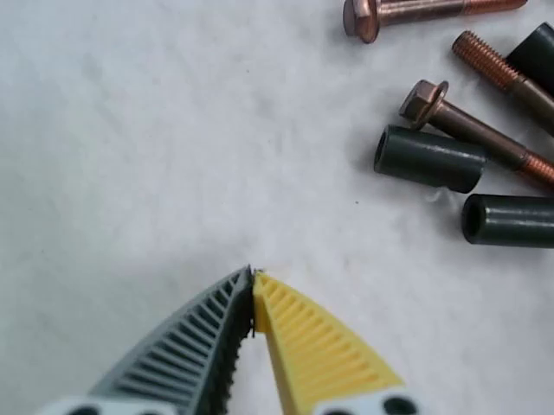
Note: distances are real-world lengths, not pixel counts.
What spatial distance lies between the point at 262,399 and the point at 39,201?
0.112m

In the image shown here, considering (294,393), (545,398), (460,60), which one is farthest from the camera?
(460,60)

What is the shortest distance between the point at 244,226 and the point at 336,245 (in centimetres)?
3.5

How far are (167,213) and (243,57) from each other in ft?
0.234

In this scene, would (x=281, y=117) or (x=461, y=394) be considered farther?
(x=281, y=117)

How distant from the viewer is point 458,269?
14.1 centimetres

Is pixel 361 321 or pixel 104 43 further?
pixel 104 43

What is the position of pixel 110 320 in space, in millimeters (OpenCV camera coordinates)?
(-61, 41, 142)

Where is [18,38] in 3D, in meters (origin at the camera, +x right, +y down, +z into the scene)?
(-0.112, -0.073, 0.168)

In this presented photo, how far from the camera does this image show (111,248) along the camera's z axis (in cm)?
14.7

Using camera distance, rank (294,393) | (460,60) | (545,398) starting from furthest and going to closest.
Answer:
(460,60) → (545,398) → (294,393)

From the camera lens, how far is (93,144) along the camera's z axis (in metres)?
0.156

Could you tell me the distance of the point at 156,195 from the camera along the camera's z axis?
15.1 cm

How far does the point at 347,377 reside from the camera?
0.282 ft

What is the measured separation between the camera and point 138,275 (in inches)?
5.70

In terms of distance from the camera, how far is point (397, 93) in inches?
6.15

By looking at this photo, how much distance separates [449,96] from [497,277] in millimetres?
72

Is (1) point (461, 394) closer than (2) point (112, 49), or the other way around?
(1) point (461, 394)

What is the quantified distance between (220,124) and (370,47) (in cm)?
6.9

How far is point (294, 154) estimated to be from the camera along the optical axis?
0.152 meters

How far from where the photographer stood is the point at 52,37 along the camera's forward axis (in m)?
0.167

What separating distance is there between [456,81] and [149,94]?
0.124m

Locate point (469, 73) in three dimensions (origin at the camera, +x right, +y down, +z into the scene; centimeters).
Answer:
(7.6, -5.3, 15.6)
